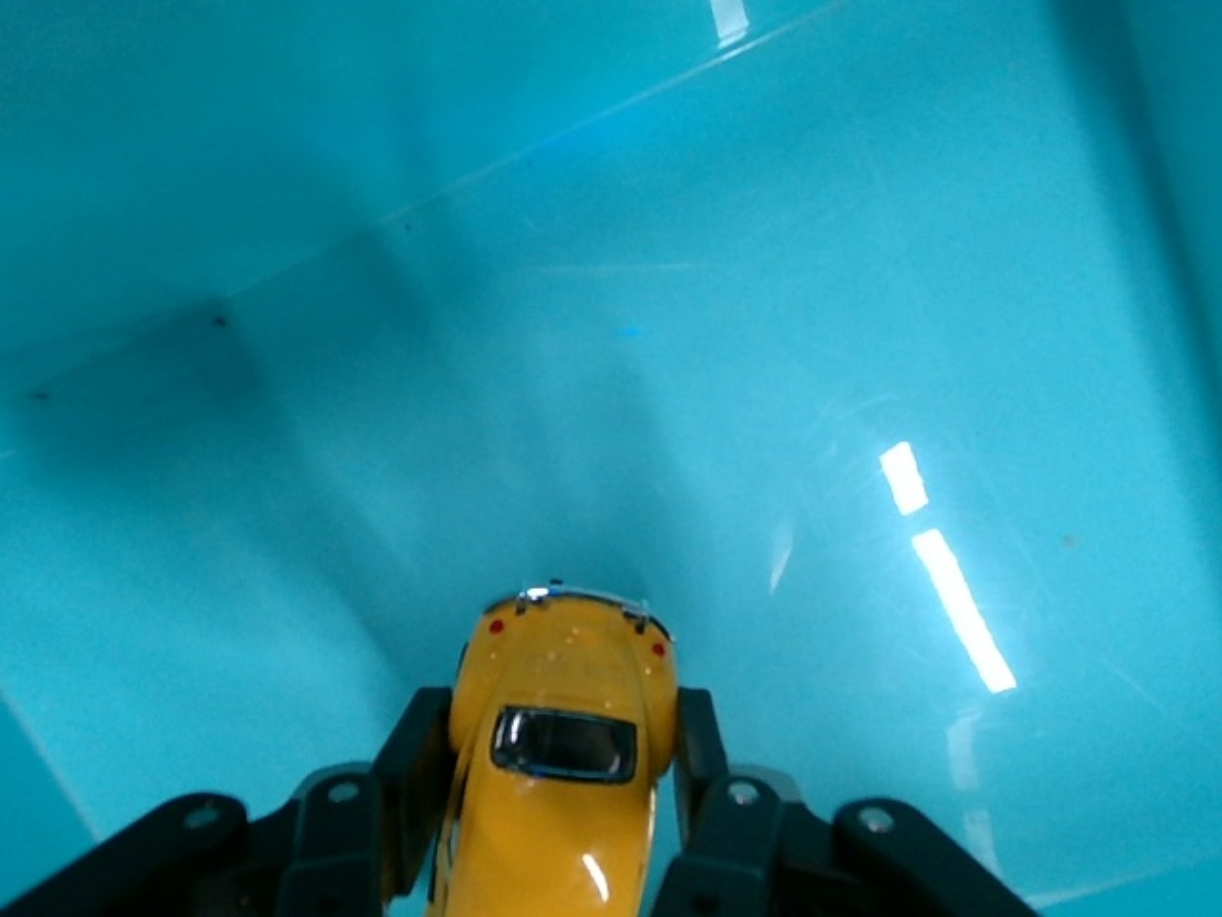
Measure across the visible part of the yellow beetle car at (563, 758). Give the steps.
Physical size ≈ 4.0 cm
Edge pixels: (452, 745), (663, 771)
Apparent size = √((663 - 452)² + (771 - 745)²) = 213 px
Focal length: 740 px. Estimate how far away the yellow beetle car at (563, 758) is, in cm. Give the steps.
Depth = focal length · physical size / apparent size = 740 · 4.0 / 213 = 13.9 cm
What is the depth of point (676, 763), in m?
0.14
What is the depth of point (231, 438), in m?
0.17
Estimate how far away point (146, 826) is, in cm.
10.6
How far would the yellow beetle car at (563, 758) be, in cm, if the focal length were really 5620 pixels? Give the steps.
Depth = focal length · physical size / apparent size = 5620 · 4.0 / 213 = 105.5 cm
